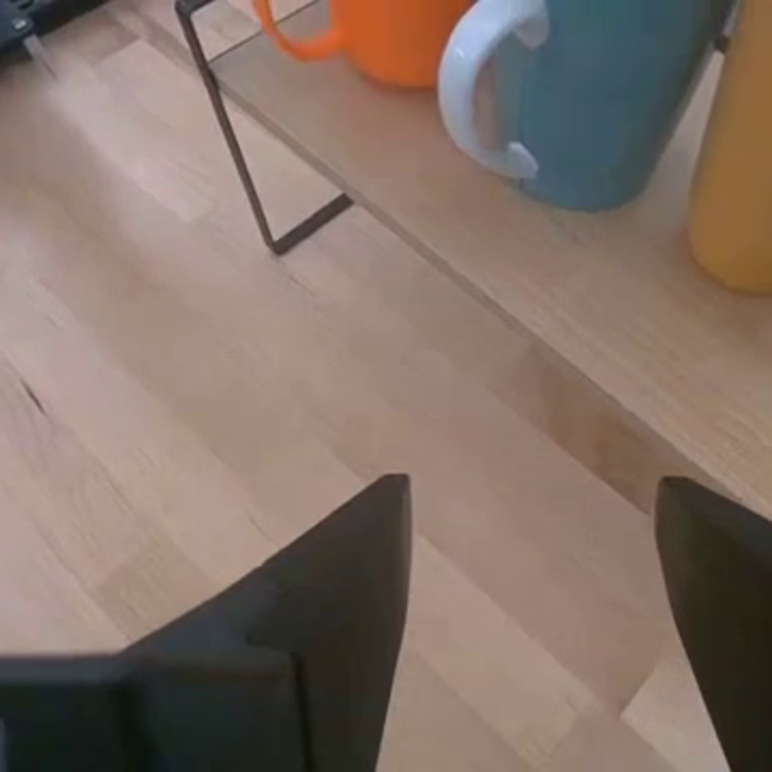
What's the lateral misalignment of the black leg @ 239,161 relative to the jaws in centimeters? A rough figure will do. -> 15 cm left
gap between jaw tips and the orange cup in centimeters? A rough figure will do. -> 26 cm
Say the depth of the black leg @ 239,161. In centimeters, please. A rough figure will do. -> 40 cm
